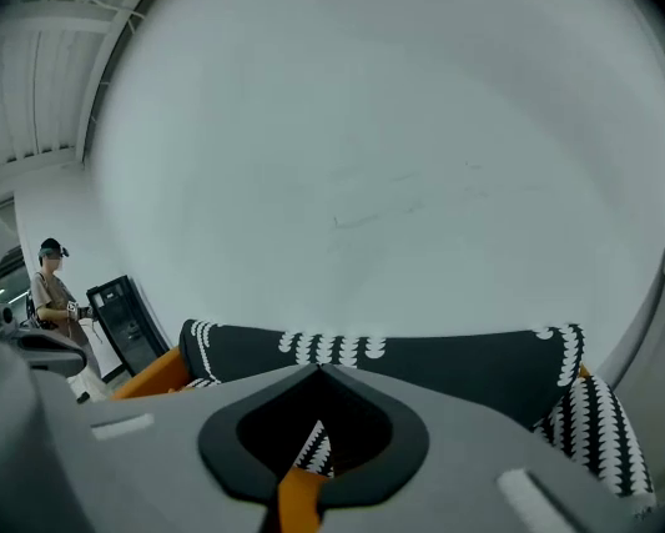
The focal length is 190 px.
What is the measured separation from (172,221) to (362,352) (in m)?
0.860

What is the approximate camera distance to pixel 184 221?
0.601 metres

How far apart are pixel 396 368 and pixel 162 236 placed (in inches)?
41.98

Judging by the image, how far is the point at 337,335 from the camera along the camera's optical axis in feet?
1.600

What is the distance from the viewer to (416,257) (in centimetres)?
35.8

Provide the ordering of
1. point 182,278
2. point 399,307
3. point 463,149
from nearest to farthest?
point 463,149, point 399,307, point 182,278

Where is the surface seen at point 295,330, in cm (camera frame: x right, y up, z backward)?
(-11.3, -19.2, -54.4)

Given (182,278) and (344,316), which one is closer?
(344,316)

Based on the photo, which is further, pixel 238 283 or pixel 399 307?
pixel 238 283

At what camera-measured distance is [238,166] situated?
1.438 ft

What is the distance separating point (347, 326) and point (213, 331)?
596mm

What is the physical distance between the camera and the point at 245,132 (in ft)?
1.316

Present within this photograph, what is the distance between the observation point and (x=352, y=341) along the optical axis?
1.471ft

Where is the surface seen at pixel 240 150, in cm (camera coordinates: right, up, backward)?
(-23.4, 30.4, -42.1)

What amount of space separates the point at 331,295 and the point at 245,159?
0.411 metres

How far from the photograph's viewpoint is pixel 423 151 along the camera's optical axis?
0.294 m

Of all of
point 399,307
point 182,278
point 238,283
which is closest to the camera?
point 399,307

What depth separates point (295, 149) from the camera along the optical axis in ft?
1.230

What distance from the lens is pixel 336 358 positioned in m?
0.440

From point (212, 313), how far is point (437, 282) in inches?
32.87

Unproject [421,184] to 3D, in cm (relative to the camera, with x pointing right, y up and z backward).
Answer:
(16.0, 15.0, -31.4)

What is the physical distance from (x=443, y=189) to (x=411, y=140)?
104 millimetres

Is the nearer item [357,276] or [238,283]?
[357,276]
